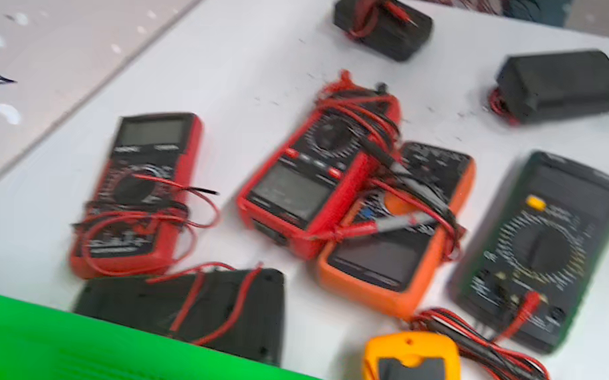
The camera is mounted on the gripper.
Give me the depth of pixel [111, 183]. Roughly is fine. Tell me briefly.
From the viewpoint of this photo, pixel [111, 183] is 17in away.

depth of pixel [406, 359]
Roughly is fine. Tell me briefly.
Measured from the camera, pixel [406, 359] is 11in away.

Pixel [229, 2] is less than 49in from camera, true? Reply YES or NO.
YES

